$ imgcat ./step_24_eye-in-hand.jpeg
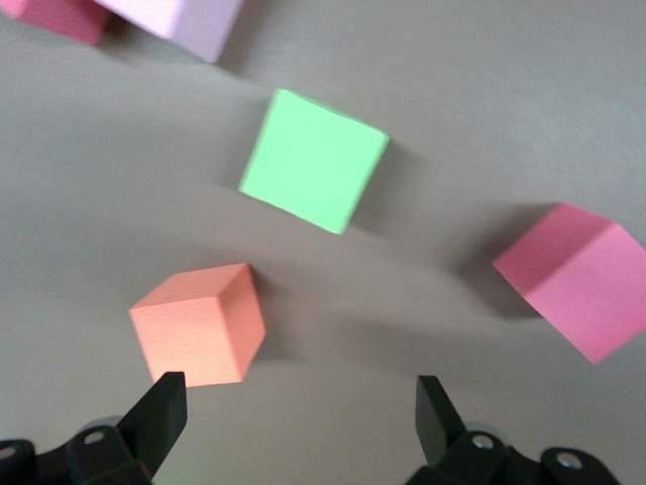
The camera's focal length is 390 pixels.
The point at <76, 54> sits 0.263 m from the camera.
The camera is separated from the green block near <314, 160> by 0.206 m.
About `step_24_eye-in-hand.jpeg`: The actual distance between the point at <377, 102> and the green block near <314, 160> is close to 0.076 m.
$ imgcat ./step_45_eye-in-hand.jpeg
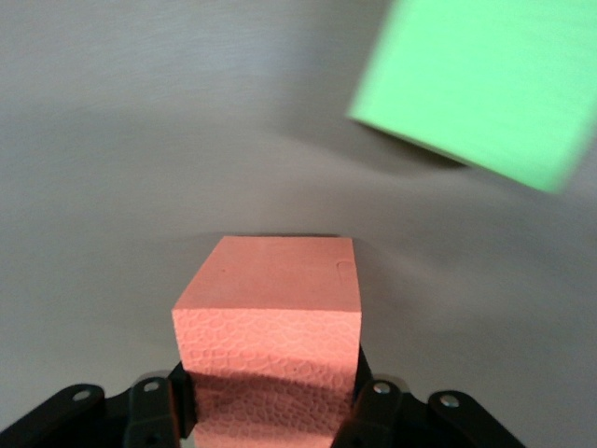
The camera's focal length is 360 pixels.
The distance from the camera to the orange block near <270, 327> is 0.111 m.
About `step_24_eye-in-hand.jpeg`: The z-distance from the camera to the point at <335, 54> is 0.247 m.
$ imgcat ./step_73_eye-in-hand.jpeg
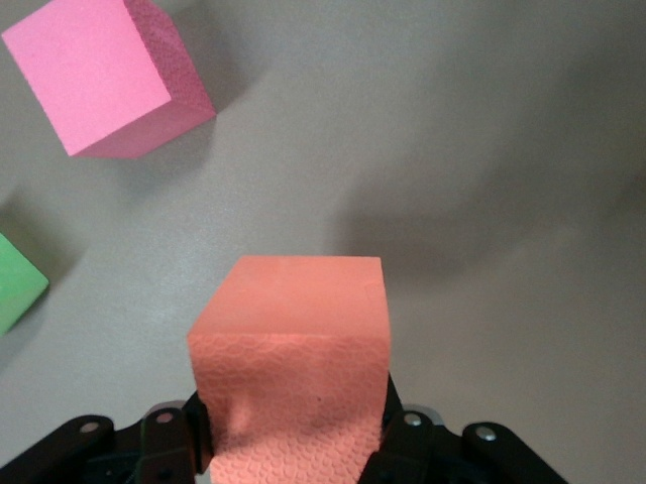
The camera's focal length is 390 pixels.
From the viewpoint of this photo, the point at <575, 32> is 0.204 m away.
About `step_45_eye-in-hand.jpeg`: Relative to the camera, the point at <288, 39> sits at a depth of 0.152 m.
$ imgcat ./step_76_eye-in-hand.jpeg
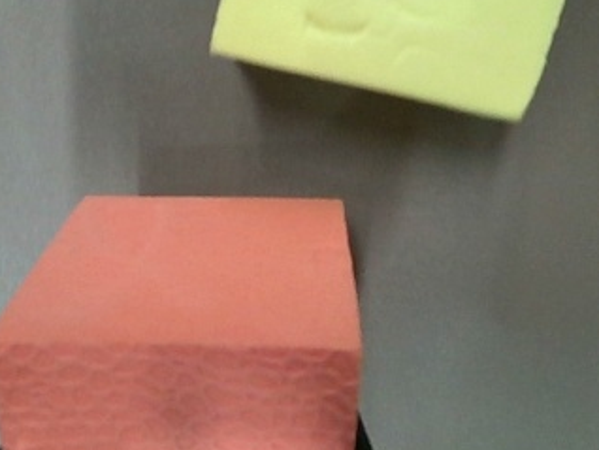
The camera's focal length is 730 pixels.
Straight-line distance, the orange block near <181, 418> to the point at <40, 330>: 0.026 m.
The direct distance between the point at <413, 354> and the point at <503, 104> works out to 0.100 m.
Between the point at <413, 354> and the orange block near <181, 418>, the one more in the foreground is the orange block near <181, 418>.
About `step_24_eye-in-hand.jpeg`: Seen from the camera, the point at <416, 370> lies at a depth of 0.300 m.
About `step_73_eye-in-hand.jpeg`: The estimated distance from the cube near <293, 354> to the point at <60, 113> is 0.162 m.
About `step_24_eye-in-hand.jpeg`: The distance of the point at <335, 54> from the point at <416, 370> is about 0.231 m.
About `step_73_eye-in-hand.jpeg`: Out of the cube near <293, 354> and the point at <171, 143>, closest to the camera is the cube near <293, 354>.
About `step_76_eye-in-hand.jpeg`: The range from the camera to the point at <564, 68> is 0.203 m.
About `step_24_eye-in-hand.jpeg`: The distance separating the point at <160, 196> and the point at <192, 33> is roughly 0.118 m.
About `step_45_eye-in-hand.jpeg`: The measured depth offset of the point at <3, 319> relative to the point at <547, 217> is 0.045 m.
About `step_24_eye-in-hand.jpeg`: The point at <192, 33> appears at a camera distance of 0.210 m.
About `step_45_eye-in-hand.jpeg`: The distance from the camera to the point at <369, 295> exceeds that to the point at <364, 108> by 0.080 m.
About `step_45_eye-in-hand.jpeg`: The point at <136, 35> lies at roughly 0.158 m from the camera.
